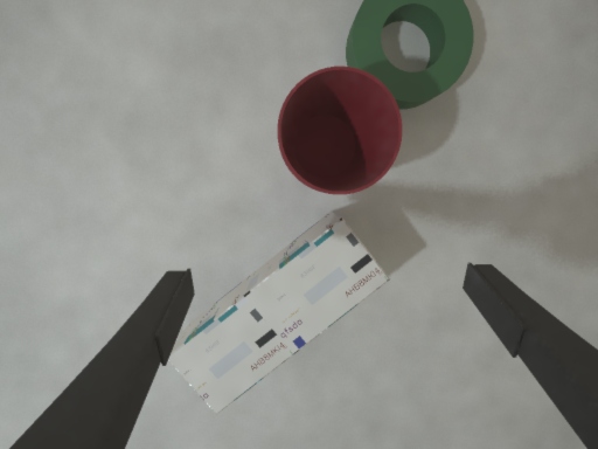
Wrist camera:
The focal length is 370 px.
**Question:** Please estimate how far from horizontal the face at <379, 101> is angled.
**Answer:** 88°.

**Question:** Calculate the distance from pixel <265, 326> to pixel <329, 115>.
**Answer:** 11cm.

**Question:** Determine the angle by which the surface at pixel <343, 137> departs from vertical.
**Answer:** 90°.

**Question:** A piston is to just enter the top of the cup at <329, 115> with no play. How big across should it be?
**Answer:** 5cm.

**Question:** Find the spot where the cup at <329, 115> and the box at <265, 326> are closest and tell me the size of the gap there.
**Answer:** 1cm.

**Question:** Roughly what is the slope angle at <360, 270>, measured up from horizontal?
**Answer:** 0°.

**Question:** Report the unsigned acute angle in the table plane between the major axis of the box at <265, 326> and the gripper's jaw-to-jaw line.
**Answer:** 37°.

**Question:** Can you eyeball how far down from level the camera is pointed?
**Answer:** 84°.

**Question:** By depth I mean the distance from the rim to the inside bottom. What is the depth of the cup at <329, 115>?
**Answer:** 5cm.

